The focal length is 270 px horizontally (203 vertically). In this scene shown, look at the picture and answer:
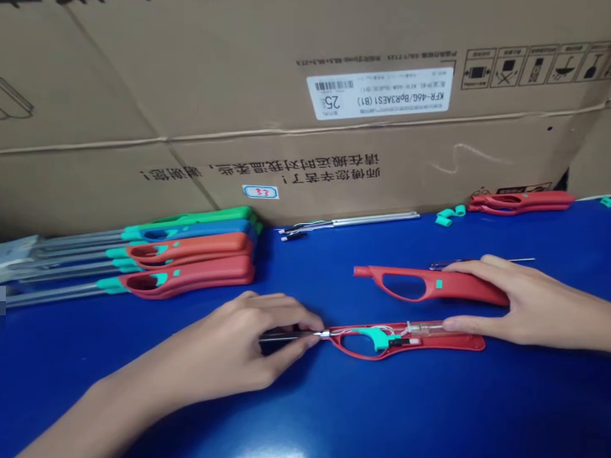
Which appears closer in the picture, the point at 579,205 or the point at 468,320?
the point at 468,320

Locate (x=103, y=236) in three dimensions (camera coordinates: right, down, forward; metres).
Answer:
(-0.240, 0.016, 0.422)

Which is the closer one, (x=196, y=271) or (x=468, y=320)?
(x=468, y=320)

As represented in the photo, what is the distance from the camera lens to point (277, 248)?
1.301 feet

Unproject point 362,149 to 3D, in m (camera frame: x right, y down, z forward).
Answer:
(0.071, -0.129, 0.332)

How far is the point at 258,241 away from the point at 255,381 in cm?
24.5

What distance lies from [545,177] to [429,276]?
1.013ft

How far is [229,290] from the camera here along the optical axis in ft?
1.114

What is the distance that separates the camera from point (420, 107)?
28.1cm

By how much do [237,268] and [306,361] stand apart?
15.2 centimetres

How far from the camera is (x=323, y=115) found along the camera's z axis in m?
0.306

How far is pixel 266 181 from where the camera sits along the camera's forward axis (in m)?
0.388

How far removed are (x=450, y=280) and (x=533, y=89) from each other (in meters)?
0.283

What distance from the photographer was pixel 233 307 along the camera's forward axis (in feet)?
0.699

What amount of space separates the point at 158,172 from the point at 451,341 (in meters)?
0.413

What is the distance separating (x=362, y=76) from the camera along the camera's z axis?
0.272 metres

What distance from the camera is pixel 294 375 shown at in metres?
0.214

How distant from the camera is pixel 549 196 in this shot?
32.4cm

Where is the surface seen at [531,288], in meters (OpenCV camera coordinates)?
(0.166, 0.059, 0.161)

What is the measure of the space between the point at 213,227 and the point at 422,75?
32.5 cm
